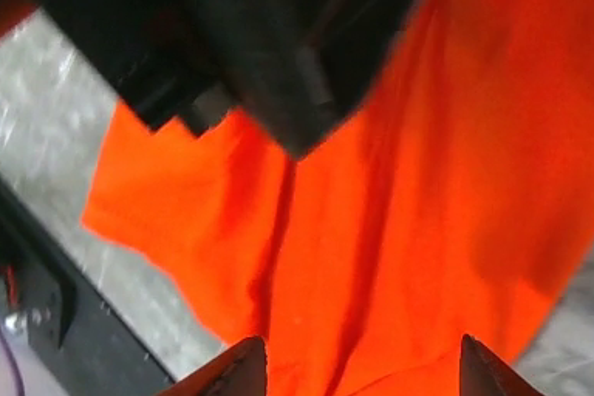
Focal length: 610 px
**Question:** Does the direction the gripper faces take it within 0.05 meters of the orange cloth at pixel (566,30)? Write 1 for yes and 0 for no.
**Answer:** 0

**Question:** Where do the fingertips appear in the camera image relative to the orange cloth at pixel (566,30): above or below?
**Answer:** below

